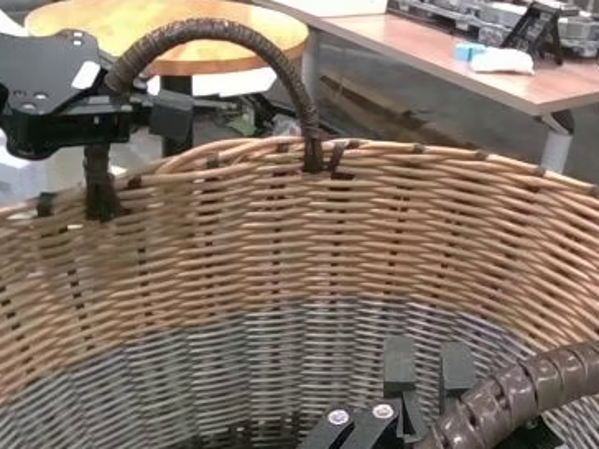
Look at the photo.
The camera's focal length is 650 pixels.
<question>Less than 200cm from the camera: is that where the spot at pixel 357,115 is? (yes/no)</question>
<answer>No.</answer>
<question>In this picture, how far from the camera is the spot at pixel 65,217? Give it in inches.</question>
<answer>About 14.3in.</answer>
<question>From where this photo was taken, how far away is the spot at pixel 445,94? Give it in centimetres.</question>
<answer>About 252.8cm.</answer>
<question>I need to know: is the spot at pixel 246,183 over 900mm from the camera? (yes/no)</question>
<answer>No.</answer>
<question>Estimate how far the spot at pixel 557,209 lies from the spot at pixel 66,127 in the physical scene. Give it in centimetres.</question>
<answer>About 28.1cm.</answer>
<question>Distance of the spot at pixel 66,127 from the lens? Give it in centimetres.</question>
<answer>About 30.0cm.</answer>
